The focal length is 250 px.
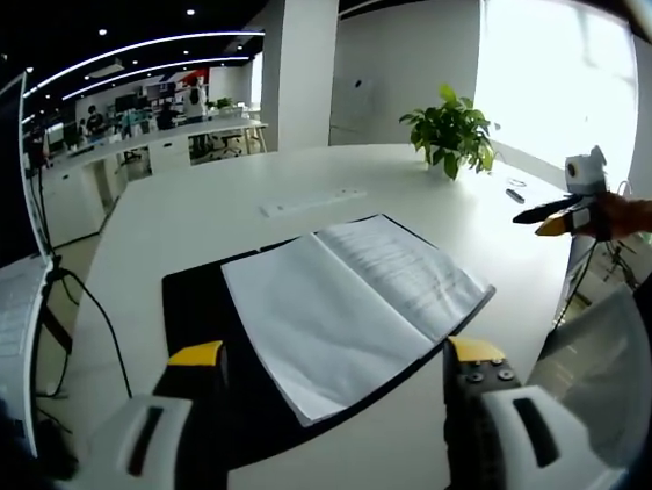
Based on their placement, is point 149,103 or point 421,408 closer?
point 421,408

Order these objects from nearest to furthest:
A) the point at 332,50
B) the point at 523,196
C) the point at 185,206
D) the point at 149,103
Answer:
the point at 185,206
the point at 523,196
the point at 332,50
the point at 149,103

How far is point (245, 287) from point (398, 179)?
2.168ft

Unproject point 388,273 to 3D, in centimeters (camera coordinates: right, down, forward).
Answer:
(9.8, 4.5, 37.7)

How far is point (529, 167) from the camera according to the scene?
1.606 meters

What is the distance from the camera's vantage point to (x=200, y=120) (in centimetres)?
361.4

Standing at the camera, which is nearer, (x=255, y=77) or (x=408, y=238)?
(x=408, y=238)

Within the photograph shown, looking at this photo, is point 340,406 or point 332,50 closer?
point 340,406

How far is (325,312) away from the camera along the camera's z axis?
0.316m

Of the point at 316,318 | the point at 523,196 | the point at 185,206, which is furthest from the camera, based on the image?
the point at 523,196

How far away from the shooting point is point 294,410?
0.205m

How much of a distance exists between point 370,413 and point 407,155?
1.226 m

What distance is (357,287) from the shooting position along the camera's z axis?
1.159 feet

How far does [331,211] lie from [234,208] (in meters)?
0.238

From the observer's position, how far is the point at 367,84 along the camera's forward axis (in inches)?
110.00

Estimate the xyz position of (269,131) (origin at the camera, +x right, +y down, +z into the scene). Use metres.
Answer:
(-0.715, -1.402, 2.773)

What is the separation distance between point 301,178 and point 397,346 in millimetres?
619

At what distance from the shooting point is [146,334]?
25.4cm

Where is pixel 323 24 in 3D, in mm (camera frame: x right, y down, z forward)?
(-68, -2617, 2047)

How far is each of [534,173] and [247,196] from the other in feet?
7.889

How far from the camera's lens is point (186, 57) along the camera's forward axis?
4.400m

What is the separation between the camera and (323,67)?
2427 millimetres

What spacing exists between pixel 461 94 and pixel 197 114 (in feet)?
13.682
